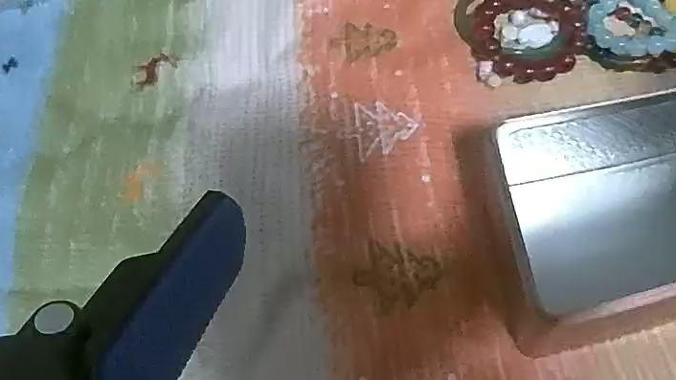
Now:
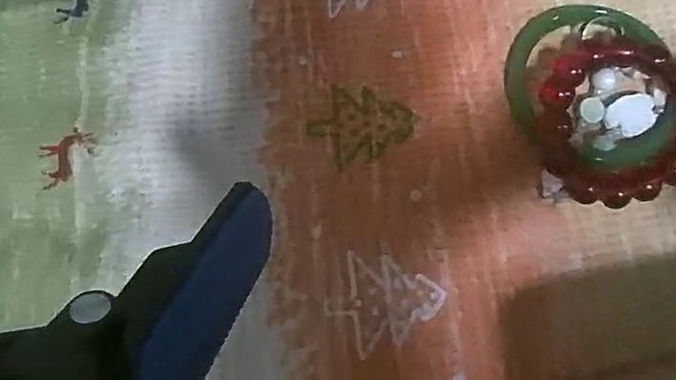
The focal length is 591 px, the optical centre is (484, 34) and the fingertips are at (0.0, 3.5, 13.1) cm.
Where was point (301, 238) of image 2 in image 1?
[323, 101]
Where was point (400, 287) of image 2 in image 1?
[388, 119]
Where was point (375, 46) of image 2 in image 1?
[373, 2]
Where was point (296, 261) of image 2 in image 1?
[319, 113]
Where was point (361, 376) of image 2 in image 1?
[360, 174]
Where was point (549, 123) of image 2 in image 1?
[483, 38]
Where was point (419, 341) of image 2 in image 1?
[399, 152]
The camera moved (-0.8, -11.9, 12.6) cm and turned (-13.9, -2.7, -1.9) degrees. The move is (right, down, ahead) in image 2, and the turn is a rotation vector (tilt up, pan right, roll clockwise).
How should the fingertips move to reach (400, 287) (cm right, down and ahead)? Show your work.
Same point in image 1: (388, 119)
Lens distortion: large, but it mostly cancels out here
Corrected for the turn = (388, 119) rotated by (13.9, 2.7, 1.9) degrees = (417, -28)
Disparity in y = -28 - 287 = -315 px
Pixels from centre = -28 - 34 = -62 px
Depth = (focal length * move down - pixels from centre * move ahead) / disparity = (591 * (-11.9) - (-62) * 12.6) / (-315) = (-7032.9 - (-781.2)) / (-315) = -6251.7 / (-315) = 19.8 cm
Right of the camera ≈ -3.0 cm
Down from the camera ≈ 9.2 cm
From the fingertips = (right, down, depth) - fingertips = (-3.0, 9.2, 19.8) - (0.0, 3.5, 13.1) = (-3.0, 5.7, 6.7) cm
Between the fingers? no
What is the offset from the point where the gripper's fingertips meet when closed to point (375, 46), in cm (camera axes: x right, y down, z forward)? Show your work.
Same point in image 1: (373, 2)
Lens distortion: small
Corrected for the turn = (373, 2) rotated by (13.9, 2.7, 1.9) degrees = (401, -149)
Disparity in y = -149 - 46 = -195 px
Pixels from centre = -149 - 34 = -183 px
Depth = (focal length * move down - pixels from centre * move ahead) / disparity = (591 * (-11.9) - (-183) * 12.6) / (-195) = (-7032.9 - (-2305.8)) / (-195) = -4727.1 / (-195) = 24.2 cm
Right of the camera = (x - centre x) * depth / focal length = (375 - 484) * 24.2 / 591 = -4.5 cm
Down from the camera = (y - centre y) * depth / focal length = (46 - 34) * 24.2 / 591 = 0.5 cm
From the fingertips = (right, down, depth) - fingertips = (-4.5, 0.5, 24.2) - (0.0, 3.5, 13.1) = (-4.5, -3.0, 11.1) cm
Between the fingers? no
